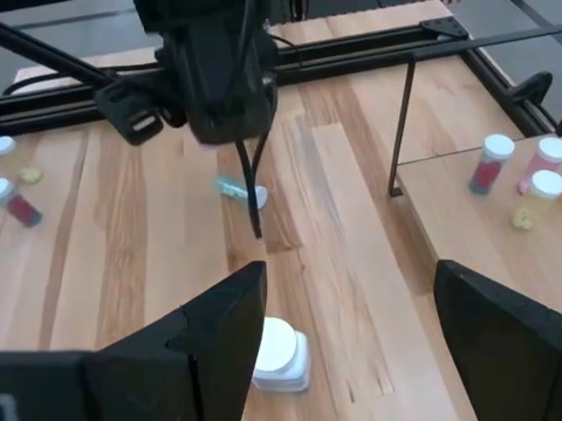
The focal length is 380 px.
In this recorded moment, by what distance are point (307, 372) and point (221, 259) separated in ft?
0.536

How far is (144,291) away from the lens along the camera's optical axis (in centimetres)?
41.0

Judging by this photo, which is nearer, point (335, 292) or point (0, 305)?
point (335, 292)

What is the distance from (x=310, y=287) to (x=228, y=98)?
0.711 feet

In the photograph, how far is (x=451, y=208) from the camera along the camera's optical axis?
1.203 ft

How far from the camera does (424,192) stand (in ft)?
1.259

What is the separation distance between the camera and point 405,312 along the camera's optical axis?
0.357m

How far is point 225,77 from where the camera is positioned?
0.797 feet

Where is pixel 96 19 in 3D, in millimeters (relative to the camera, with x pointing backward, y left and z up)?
(-2523, 1157, 1211)

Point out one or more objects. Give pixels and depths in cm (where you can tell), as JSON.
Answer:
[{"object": "white bottle", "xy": [279, 352], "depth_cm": 27.1}, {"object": "teal bottle", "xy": [240, 190]}]

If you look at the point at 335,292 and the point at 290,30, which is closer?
the point at 335,292

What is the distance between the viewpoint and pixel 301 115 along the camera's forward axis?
0.546 m

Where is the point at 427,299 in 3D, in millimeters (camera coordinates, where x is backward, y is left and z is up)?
(-362, -145, -88)

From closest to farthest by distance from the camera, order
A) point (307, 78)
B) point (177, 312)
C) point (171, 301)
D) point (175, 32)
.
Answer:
1. point (177, 312)
2. point (175, 32)
3. point (171, 301)
4. point (307, 78)

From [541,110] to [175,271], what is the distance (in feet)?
1.682

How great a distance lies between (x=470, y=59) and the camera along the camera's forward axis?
565mm

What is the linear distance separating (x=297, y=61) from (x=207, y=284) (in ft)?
1.277

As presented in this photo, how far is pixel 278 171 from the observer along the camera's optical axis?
48.8 cm
